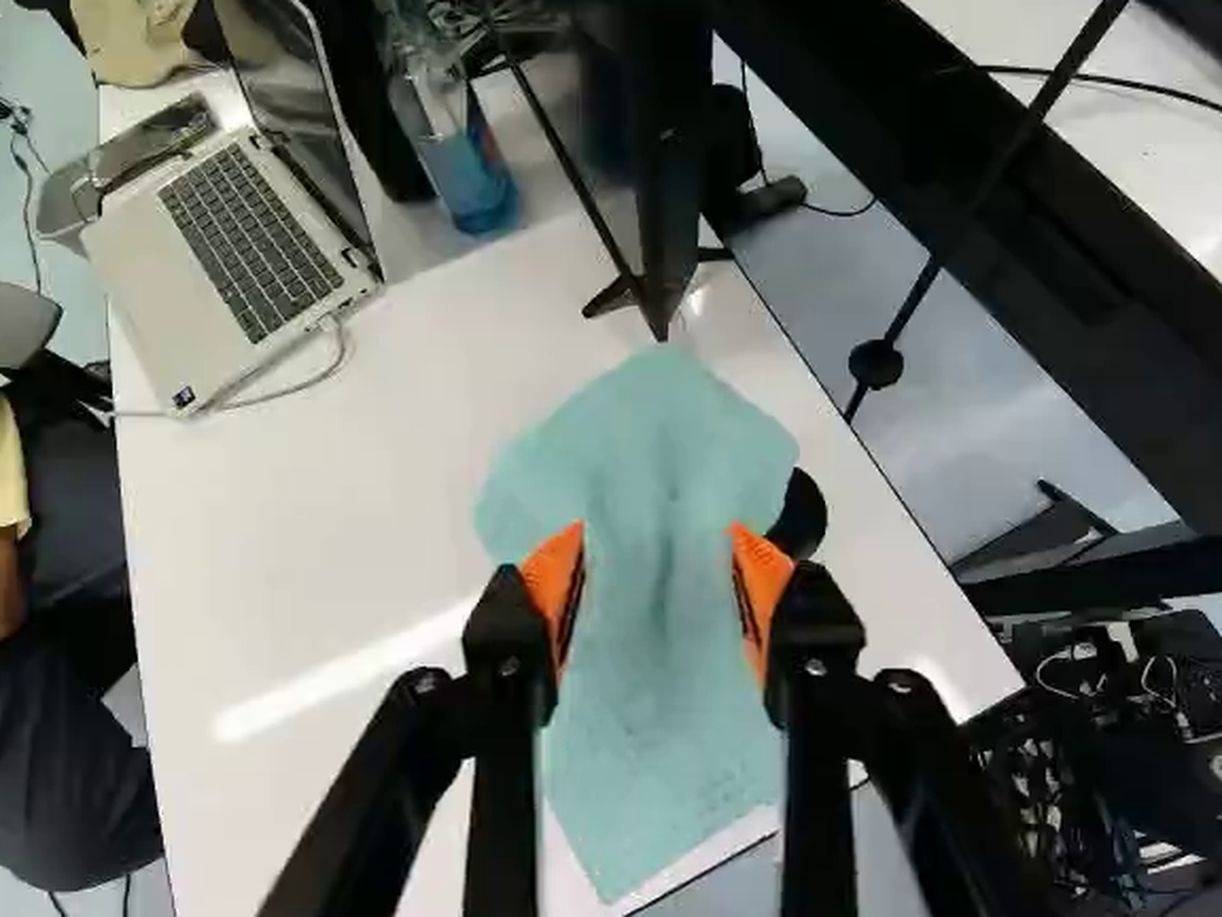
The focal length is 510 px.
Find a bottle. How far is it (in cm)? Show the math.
Position in the image: (433, 102)
Edges: (386, 82), (445, 49)
Apparent size = sqrt((445 - 386)^2 + (82 - 49)^2) = 68 px
Real size ≈ 5.4 cm
Distance from the camera = focal length * real size / apparent size = 510 * 5.4 / 68 = 40.5 cm
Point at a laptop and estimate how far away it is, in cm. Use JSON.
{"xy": [228, 253], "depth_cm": 51.3}
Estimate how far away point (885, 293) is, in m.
1.35
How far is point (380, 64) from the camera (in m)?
0.40
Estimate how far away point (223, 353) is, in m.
0.47
